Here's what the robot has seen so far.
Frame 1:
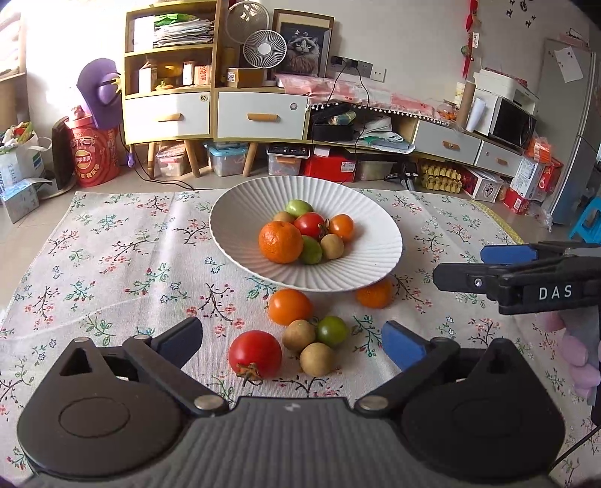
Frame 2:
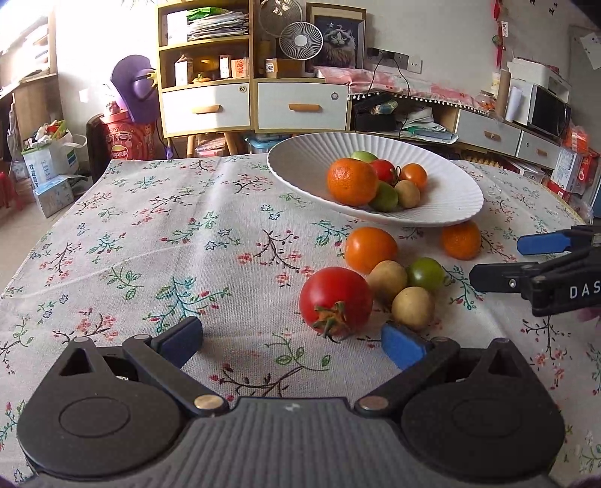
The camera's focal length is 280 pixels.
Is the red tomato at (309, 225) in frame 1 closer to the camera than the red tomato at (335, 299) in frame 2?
No.
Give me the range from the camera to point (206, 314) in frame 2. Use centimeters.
15.9
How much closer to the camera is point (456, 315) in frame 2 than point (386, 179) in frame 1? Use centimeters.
118.7
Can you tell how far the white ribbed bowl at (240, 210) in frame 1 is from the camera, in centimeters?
32.0
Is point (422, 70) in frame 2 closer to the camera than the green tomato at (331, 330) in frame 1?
No.
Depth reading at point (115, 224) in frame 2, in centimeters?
23.3
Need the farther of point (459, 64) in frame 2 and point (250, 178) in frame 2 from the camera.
point (459, 64) in frame 2
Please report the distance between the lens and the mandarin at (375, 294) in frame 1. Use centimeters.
25.3
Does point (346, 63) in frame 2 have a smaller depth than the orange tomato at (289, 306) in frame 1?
No.
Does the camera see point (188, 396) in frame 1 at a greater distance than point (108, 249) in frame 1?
No.
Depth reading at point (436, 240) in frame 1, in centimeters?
37.1
